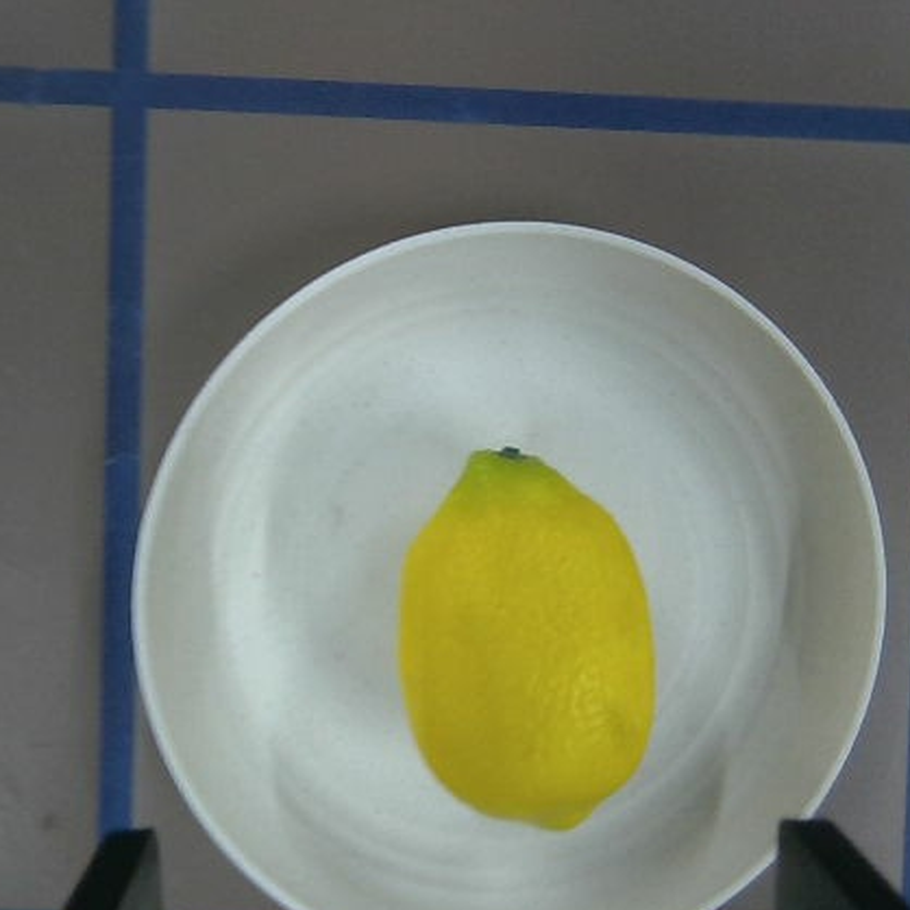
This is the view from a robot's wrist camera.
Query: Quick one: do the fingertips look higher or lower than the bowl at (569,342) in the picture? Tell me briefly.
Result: In the picture, the fingertips appear lower than the bowl at (569,342).
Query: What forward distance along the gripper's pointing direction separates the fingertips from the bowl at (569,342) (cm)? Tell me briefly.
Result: 13.0 cm from the fingertips.
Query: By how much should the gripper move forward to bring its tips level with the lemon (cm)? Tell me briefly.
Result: The lemon: 6.6 cm.
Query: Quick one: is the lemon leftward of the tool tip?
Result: no
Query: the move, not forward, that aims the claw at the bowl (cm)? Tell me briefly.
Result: You'd go 3.8 cm to the right and 8.3 cm up.
